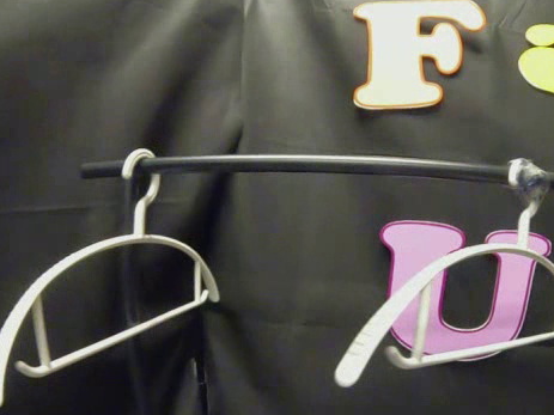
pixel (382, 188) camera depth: 65.4 centimetres
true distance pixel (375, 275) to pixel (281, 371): 26.5 centimetres
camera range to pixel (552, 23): 58.3 centimetres
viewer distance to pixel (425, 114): 64.1 centimetres
